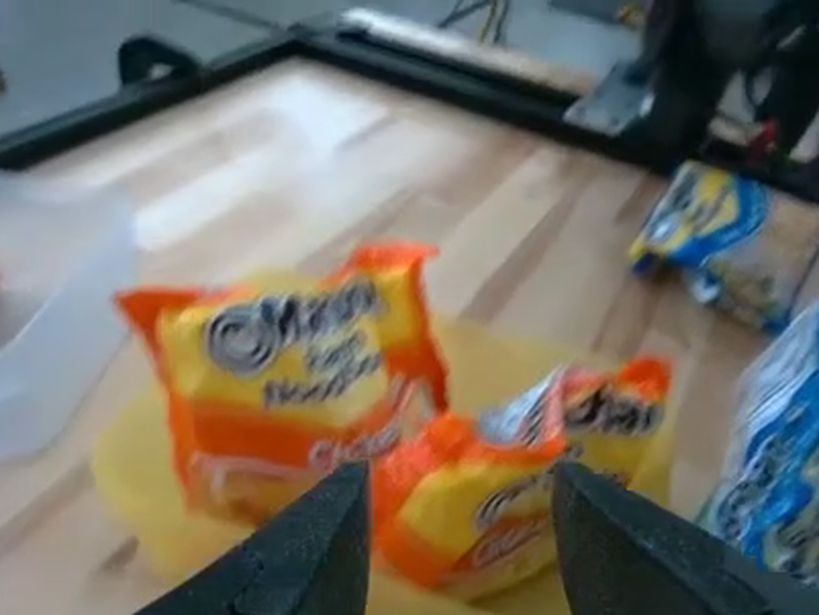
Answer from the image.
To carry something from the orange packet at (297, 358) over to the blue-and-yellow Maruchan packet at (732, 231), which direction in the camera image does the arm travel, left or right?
right
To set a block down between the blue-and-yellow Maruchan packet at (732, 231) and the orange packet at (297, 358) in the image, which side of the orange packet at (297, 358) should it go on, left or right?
right
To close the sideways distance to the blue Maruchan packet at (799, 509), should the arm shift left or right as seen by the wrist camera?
right
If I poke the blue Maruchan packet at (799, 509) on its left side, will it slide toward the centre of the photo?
no
